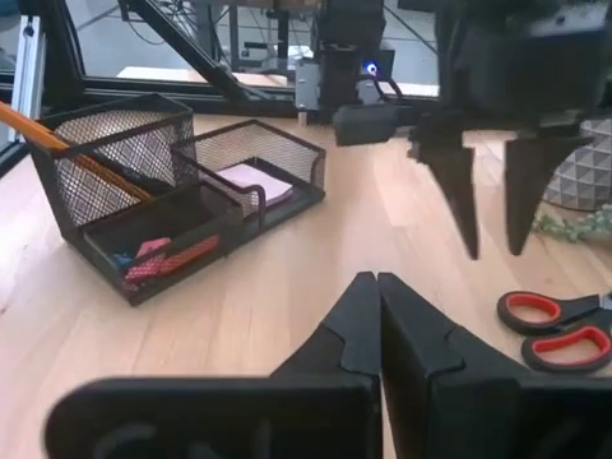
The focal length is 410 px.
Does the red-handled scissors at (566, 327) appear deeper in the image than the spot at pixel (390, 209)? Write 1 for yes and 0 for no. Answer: 0
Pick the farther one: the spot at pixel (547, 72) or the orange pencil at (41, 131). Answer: orange pencil at (41, 131)
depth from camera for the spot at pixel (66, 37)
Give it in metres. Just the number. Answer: 0.531
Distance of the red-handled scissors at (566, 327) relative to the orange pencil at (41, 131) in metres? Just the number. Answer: 0.375
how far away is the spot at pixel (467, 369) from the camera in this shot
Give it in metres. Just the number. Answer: 0.058
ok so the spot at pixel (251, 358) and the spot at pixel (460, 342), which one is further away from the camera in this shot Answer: spot at pixel (251, 358)
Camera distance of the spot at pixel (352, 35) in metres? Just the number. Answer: 0.507
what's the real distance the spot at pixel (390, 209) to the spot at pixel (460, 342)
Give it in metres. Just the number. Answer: 0.352
